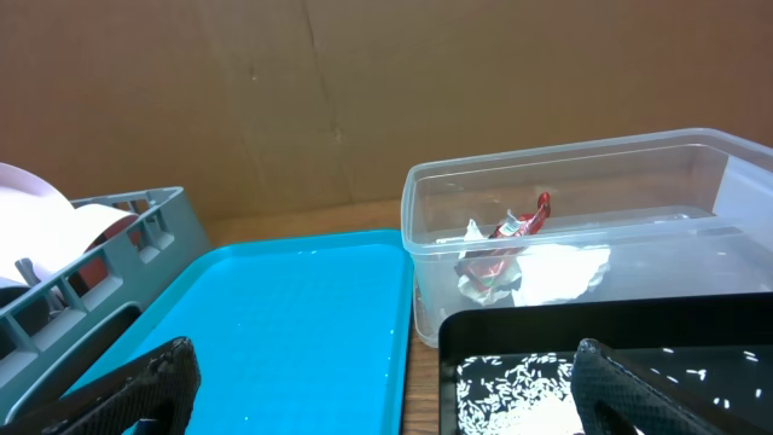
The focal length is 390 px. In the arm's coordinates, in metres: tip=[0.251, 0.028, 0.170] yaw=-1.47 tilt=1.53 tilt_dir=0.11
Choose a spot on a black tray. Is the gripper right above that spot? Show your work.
Black tray: at (709, 320)
Going straight down, the gripper lands: below the picture
Gap right in the picture: about 0.208 m
Gap up in the picture: about 0.148 m
Picture right, in the arm's axes = (cos(yaw), sin(yaw)) = (cos(-1.47), sin(-1.47)) = (0.101, -0.995)
Picture up, in the arm's axes = (-sin(yaw), cos(yaw)) = (0.995, 0.101)
Move = gap right * picture right + gap up * picture up = 0.208 * (0.101, -0.995) + 0.148 * (0.995, 0.101) = (0.168, -0.192) m
Goal = tip + move = (0.251, 0.028) + (0.168, -0.192) = (0.419, -0.164) m
Length of the move = sqrt(0.168^2 + (-0.192)^2) = 0.255 m
Lined up (within 0.02 m)? 0.255 >= 0.02, so no
